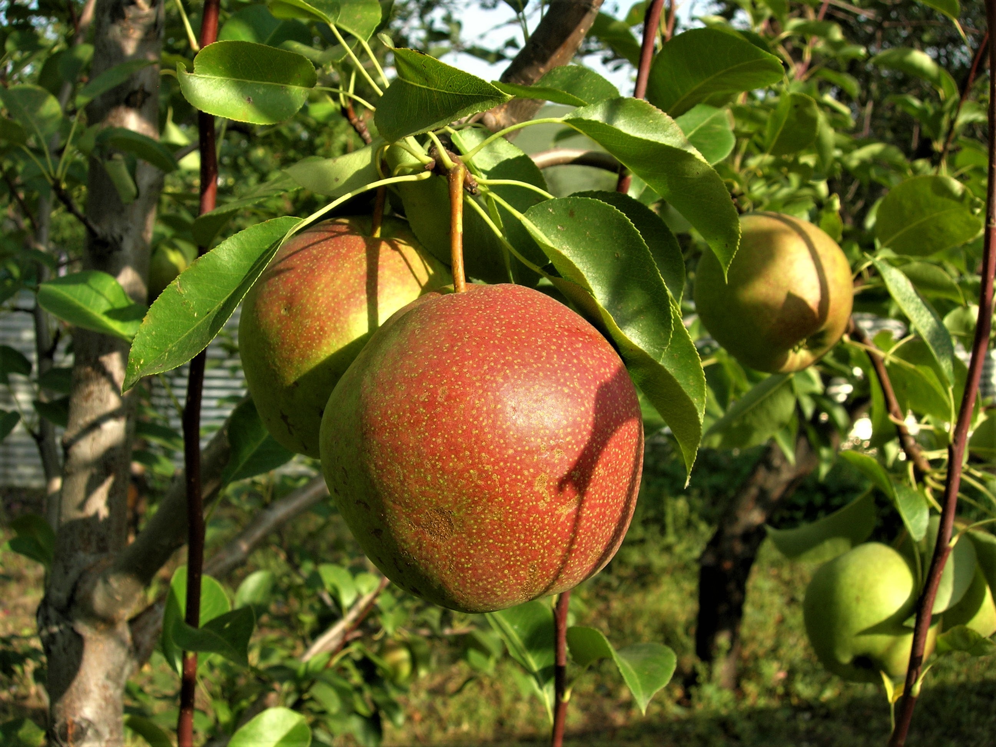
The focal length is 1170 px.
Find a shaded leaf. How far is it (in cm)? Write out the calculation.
Pixel: (203, 299)
Opposite edges: (125, 389), (281, 218)
Apparent span = √((281 − 125)² + (389 − 218)²) = 231 px
Physical span ≈ 6.2 cm
Distance = focal length × physical span / apparent span = 1170 × 6.2 / 231 = 31.4 cm
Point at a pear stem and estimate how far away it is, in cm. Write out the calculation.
Pixel: (456, 225)
Opposite edges: (455, 163), (458, 292)
Apparent span = √((458 − 455)² + (292 − 163)²) = 129 px
Physical span ≈ 3.5 cm
Distance = focal length × physical span / apparent span = 1170 × 3.5 / 129 = 31.7 cm
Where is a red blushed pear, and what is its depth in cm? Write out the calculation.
Pixel: (485, 449)
Opposite edges: (473, 288), (497, 608)
Apparent span = √((497 − 473)² + (608 − 288)²) = 321 px
Physical span ≈ 8.2 cm
Distance = focal length × physical span / apparent span = 1170 × 8.2 / 321 = 29.9 cm
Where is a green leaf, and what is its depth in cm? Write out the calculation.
Pixel: (626, 305)
Opposite edges: (560, 199), (701, 432)
Apparent span = √((701 − 560)² + (432 − 199)²) = 272 px
Physical span ≈ 7.4 cm
Distance = focal length × physical span / apparent span = 1170 × 7.4 / 272 = 31.8 cm
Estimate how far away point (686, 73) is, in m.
0.406
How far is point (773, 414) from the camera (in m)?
0.613
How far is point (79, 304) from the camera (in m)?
0.441
